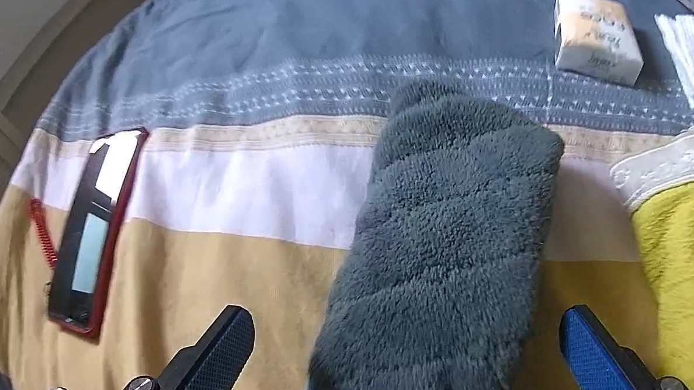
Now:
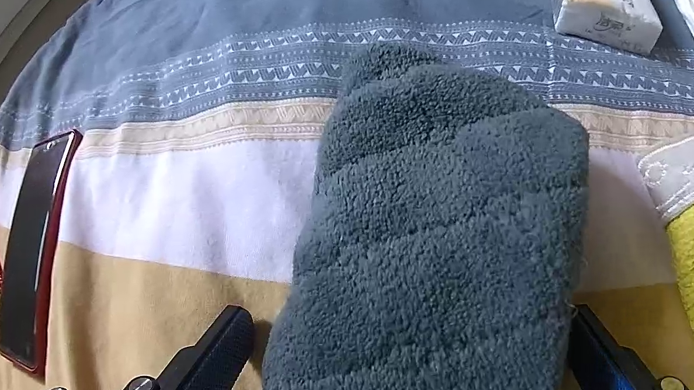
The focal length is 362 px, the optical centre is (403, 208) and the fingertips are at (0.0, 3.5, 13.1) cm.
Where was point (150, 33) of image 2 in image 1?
[210, 49]
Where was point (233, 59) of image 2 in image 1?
[298, 79]
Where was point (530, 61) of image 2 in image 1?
[533, 91]
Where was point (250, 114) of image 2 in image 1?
[316, 125]
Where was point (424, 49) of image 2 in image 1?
[451, 83]
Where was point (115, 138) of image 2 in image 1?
[187, 136]
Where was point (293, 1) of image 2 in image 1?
[343, 33]
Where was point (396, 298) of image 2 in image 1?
[428, 237]
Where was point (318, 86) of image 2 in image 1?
[370, 107]
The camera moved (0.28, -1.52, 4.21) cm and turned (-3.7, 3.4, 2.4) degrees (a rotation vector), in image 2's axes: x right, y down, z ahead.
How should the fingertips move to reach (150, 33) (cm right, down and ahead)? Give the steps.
Match in image 1: (210, 49)
Lens distortion: too large to triangulate
Estimated depth ≈ 19.6 cm
Right of the camera ≈ -18.9 cm
Down from the camera ≈ -13.1 cm
Offset = (right, down, depth) - fingertips = (-18.9, -13.1, 19.6) - (0.0, 3.5, 13.1) = (-18.9, -16.6, 6.5) cm
Is that point where the fingertips would close? no
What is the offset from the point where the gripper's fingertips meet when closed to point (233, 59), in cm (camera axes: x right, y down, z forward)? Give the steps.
Match in image 1: (298, 79)
Lens distortion: too large to triangulate
Estimated depth ≈ 15.6 cm
Right of the camera ≈ -8.6 cm
Down from the camera ≈ -7.5 cm
Offset = (right, down, depth) - fingertips = (-8.6, -7.5, 15.6) - (0.0, 3.5, 13.1) = (-8.6, -11.0, 2.5) cm
Is that point where the fingertips would close? no
